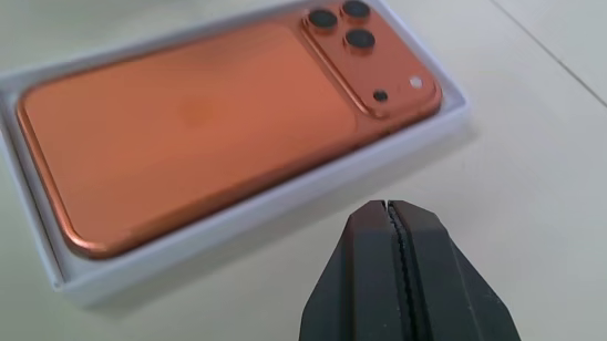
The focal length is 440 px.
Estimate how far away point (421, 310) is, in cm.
6.3
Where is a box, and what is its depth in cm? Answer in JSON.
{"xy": [86, 280], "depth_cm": 14.6}
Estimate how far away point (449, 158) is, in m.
0.21
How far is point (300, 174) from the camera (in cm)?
18.0
